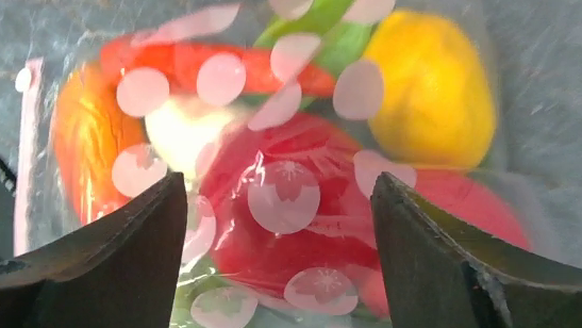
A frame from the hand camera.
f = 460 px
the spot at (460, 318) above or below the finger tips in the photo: below
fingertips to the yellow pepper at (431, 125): 9.0 centimetres
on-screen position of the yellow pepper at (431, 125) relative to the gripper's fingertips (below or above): above
